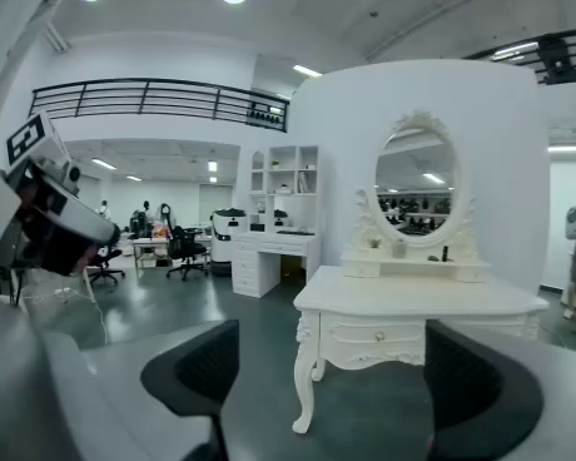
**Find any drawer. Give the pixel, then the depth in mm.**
[354, 338], 527 millimeters

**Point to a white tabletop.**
[430, 296]

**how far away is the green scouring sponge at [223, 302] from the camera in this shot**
I can't find the green scouring sponge in this picture.

